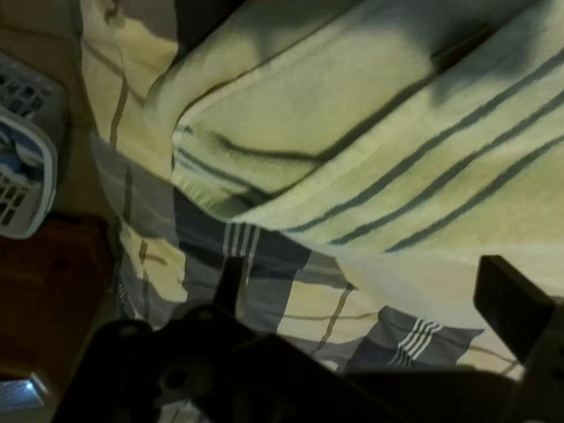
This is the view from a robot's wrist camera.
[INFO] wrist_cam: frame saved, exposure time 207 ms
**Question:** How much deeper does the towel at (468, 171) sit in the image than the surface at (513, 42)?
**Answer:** About 0.075 metres

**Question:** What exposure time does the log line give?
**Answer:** 207 ms

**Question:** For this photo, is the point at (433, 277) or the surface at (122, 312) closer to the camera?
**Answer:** The point at (433, 277)

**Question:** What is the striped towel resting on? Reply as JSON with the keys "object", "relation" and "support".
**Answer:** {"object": "striped towel", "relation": "on", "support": "plaid fabric"}

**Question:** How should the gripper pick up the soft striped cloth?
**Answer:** Pinch a fold and lift gently

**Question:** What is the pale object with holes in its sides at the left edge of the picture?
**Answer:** A plastic laundry basket

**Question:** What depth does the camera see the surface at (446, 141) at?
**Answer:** About 0.295 metres

